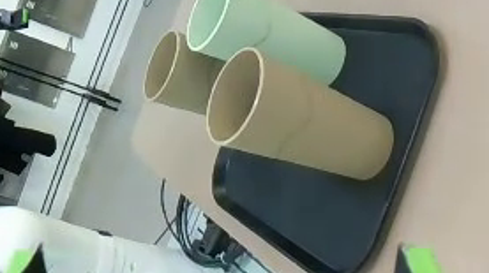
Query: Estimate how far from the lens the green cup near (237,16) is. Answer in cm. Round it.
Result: 61cm
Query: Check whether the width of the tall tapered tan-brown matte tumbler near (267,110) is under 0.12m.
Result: yes
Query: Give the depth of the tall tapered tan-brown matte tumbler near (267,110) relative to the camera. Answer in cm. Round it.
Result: 50cm
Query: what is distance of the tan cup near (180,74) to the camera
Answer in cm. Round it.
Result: 69cm
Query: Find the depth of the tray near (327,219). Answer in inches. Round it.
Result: 24in
